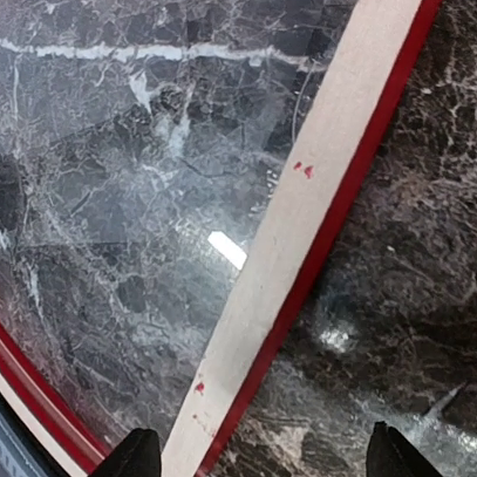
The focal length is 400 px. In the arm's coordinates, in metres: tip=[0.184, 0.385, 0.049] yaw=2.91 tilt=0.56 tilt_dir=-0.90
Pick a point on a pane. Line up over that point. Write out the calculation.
Pane: at (134, 99)
Where the gripper would land: (313, 392)
Error right in the picture ≈ -0.075 m
Error up in the picture ≈ 0.104 m
Picture right, in the arm's axes = (cos(yaw), sin(yaw)) = (cos(2.91), sin(2.91)) = (-0.973, 0.230)
Picture up, in the arm's axes = (-sin(yaw), cos(yaw)) = (-0.230, -0.973)
Move = error right × picture right + error up × picture up = -0.075 × (-0.973, 0.230) + 0.104 × (-0.230, -0.973) = (0.049, -0.118) m
Goal = tip + move = (0.184, 0.385) + (0.049, -0.118) = (0.233, 0.267) m
Length of the move = √(0.049² + (-0.118)²) = 0.128 m
Lined up before the move (within 0.02 m)? 0.128 ≥ 0.02, so no
